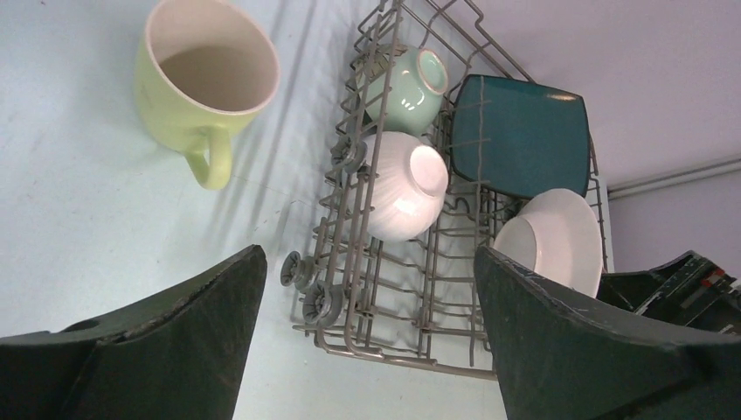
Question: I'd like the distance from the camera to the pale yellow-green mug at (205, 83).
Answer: 29.4 cm

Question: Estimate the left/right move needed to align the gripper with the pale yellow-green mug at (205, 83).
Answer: Left by 12.9 cm

